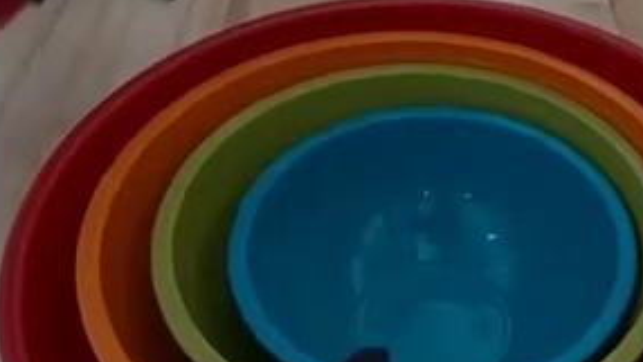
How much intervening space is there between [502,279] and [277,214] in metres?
0.097

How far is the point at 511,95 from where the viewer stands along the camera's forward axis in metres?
0.309

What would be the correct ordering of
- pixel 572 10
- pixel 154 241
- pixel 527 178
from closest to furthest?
1. pixel 154 241
2. pixel 527 178
3. pixel 572 10

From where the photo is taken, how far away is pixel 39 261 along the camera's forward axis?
0.245 metres

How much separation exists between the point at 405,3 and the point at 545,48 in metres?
0.064

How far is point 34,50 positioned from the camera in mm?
525

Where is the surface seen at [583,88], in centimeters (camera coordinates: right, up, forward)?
(10.9, 3.9, 29.6)

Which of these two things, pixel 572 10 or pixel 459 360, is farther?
pixel 572 10

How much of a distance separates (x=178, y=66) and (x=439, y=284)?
0.137 meters

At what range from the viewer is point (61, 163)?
27.2 cm

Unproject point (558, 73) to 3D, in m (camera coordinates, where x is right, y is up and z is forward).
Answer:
(0.100, 0.046, 0.302)

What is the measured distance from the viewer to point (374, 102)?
323 mm

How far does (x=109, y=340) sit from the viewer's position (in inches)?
8.83

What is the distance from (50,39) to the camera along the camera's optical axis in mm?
533

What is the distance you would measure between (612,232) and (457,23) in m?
0.123

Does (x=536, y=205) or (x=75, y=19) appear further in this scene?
(x=75, y=19)

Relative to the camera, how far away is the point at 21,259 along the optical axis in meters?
0.242

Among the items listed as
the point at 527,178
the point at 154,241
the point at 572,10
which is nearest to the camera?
the point at 154,241

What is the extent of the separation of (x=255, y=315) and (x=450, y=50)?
14.6cm

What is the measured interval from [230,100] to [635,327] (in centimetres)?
18.2

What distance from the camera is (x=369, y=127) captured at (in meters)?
0.315

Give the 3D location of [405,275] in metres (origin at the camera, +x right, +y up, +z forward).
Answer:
(0.037, -0.041, 0.316)
